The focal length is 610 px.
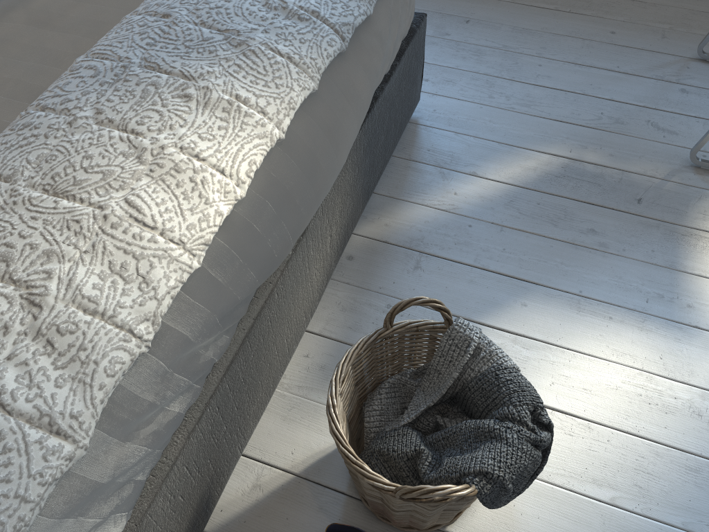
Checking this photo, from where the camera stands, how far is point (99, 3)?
1.23m

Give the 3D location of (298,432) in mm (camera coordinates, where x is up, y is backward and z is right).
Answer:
(-318, -1256, -114)

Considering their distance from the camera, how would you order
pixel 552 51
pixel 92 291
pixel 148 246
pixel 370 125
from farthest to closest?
pixel 552 51
pixel 370 125
pixel 148 246
pixel 92 291

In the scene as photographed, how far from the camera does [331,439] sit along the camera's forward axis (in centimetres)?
125

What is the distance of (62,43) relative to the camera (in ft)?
3.72

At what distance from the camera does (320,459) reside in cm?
122

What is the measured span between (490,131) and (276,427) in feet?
3.57

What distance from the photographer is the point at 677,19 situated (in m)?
2.18

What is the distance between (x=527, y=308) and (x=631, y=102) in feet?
2.92

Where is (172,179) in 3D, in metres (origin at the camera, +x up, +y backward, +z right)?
(0.14, -0.88, -0.26)

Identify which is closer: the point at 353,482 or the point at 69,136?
the point at 69,136

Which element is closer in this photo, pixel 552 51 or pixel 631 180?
pixel 631 180

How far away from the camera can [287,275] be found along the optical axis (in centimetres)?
115

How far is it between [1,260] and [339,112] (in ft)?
2.06

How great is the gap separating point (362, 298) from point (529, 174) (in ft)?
2.07

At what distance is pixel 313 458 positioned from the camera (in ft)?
4.01

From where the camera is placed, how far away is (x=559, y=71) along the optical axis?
2002mm

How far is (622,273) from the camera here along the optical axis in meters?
1.50

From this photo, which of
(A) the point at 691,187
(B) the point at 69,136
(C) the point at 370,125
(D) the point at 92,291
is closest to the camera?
(D) the point at 92,291

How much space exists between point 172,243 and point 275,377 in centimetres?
49

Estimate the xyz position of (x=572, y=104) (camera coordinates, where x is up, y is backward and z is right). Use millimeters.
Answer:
(532, -1895, 672)

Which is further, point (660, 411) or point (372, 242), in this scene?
point (372, 242)

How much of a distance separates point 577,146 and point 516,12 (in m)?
0.74
